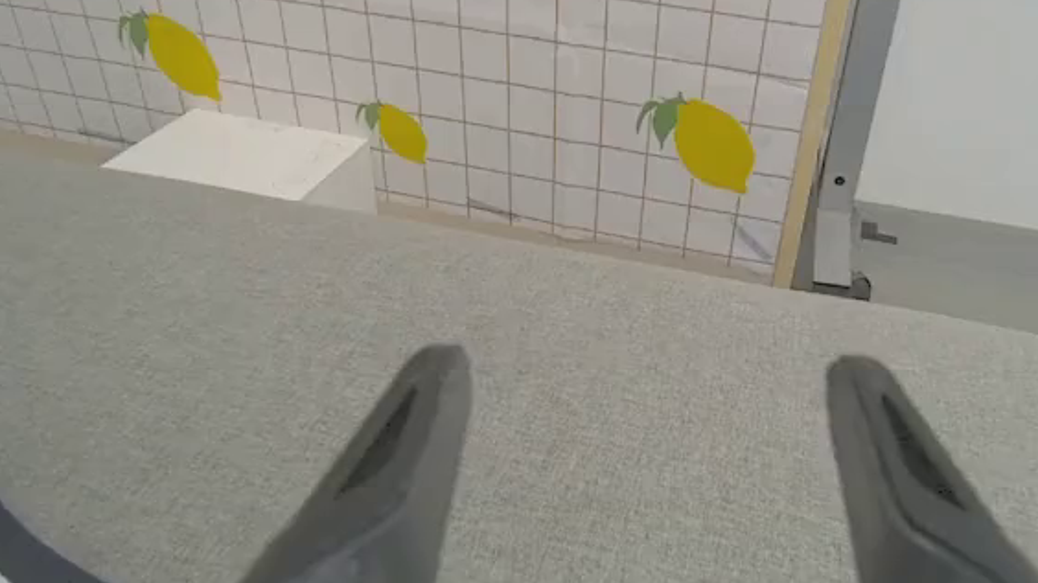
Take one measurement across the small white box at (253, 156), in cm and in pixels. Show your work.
Real size ≈ 24.6 cm
Endpoints: (148, 137), (370, 177)
Size in the image = √((370 − 148)² + (177 − 137)²) = 226 px
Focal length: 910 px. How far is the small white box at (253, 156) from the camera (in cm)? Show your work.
Distance from the camera = focal length × real size / size in the image = 910 × 24.6 / 226 = 99.1 cm
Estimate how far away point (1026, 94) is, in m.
0.983
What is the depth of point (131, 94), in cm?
105.1
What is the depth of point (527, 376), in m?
0.343
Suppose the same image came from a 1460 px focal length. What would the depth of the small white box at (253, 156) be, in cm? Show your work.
Distance from the camera = focal length × real size / size in the image = 1460 × 24.6 / 226 = 158.9 cm
